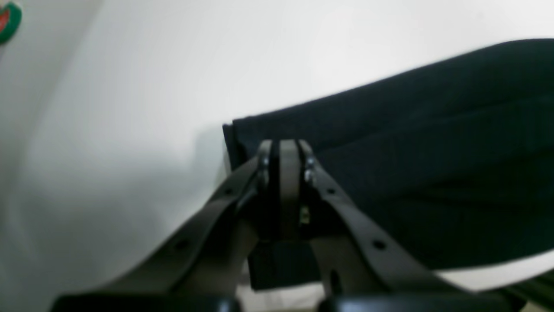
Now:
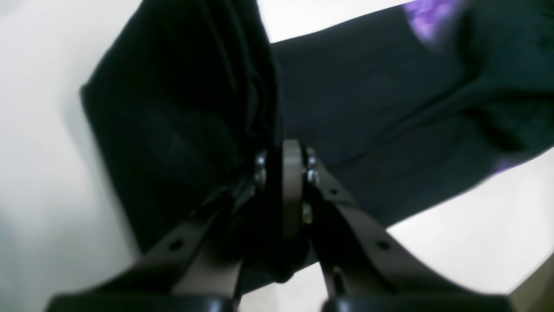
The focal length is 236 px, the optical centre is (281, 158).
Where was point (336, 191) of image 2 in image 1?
on the gripper
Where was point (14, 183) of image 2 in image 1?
[302, 46]
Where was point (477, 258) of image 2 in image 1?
out of view
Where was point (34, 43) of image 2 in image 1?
out of view
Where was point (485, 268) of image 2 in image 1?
out of view
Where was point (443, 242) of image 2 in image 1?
out of view
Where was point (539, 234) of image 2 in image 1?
out of view
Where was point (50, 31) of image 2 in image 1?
out of view
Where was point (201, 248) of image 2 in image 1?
on the gripper
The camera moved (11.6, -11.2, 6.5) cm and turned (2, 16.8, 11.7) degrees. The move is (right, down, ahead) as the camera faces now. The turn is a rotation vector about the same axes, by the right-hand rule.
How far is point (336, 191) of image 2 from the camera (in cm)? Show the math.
Same point in image 1: it moves with the camera, so can't triangulate
Estimated depth ≈ 8.6 cm
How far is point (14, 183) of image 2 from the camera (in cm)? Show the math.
Same point in image 1: (302, 46)
Lens distortion: too large to triangulate
Estimated depth ≈ 15.7 cm
